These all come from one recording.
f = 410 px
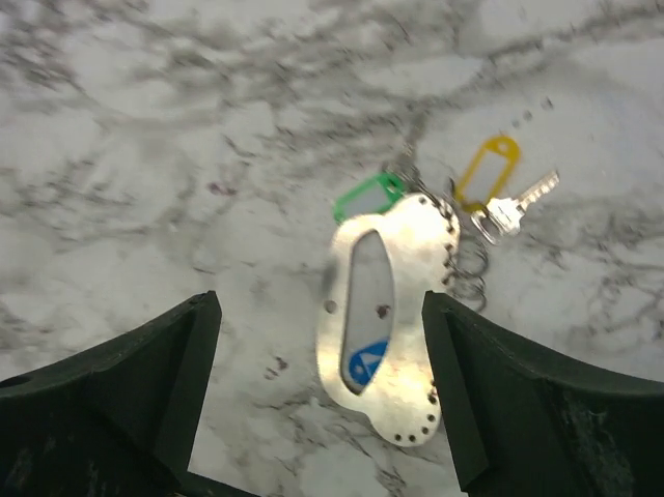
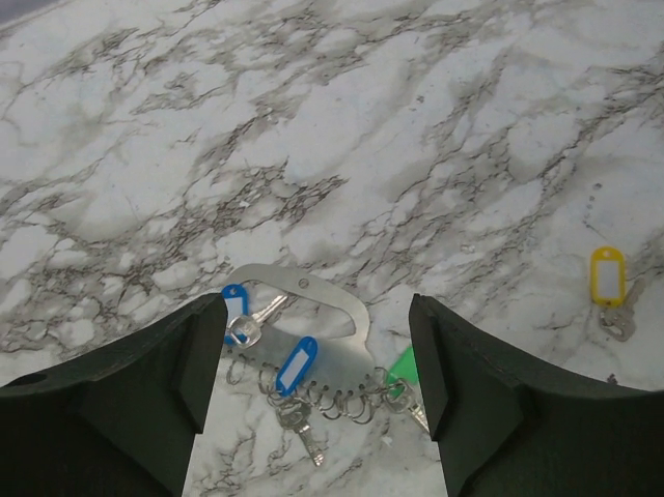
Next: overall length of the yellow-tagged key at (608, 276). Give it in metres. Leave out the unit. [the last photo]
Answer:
0.048
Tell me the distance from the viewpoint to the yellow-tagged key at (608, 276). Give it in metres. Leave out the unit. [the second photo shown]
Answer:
0.312
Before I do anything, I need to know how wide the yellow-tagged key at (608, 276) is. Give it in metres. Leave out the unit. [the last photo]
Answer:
0.026
